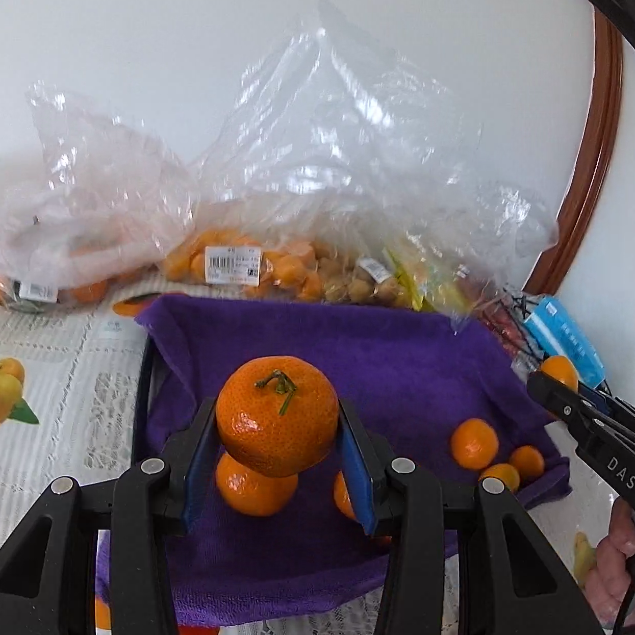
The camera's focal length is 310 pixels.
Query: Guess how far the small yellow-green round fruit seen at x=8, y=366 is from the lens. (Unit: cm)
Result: Around 18.1 cm.
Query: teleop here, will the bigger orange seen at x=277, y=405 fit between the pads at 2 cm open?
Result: no
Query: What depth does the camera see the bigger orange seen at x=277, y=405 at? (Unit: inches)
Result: About 3.7 in from the camera.
